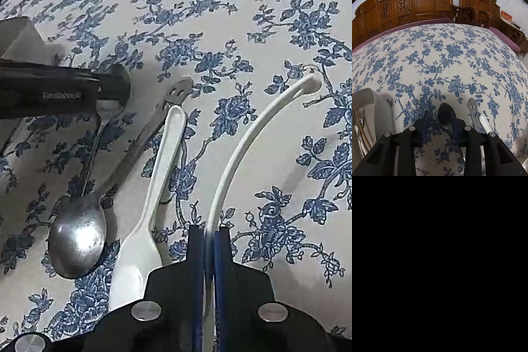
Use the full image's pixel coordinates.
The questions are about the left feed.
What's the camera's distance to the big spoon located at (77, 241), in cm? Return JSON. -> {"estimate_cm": 22.0}
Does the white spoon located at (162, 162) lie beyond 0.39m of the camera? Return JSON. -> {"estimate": false}
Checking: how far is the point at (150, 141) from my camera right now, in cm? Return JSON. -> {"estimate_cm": 24.9}
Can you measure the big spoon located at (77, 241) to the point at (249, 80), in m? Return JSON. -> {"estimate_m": 0.159}
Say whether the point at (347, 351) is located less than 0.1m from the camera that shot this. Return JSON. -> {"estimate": true}
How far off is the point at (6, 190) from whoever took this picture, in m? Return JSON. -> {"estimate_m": 0.268}
